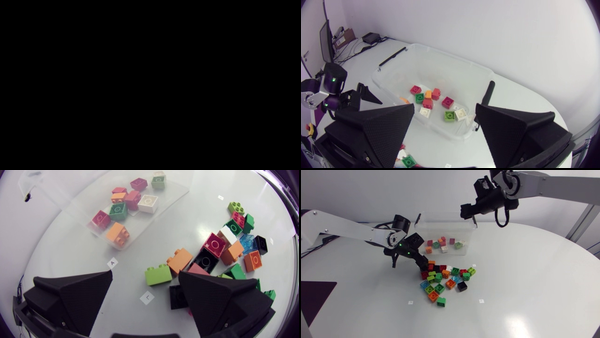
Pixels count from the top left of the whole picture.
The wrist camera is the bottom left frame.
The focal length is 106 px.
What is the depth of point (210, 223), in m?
0.175
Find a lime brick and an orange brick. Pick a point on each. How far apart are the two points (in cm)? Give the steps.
Lime brick: at (158, 275), depth ≈ 12.6 cm
Orange brick: at (179, 259), depth ≈ 12.9 cm
Offset in the image plane ≈ 3.4 cm
Depth offset = 12.9 − 12.6 = 0.3 cm
Straight-line distance = √(offset in the image plane² + depth offset²) = √(3.4² + 0.3²) = 3.4 cm
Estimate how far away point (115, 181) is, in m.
0.082
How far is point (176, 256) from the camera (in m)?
0.131
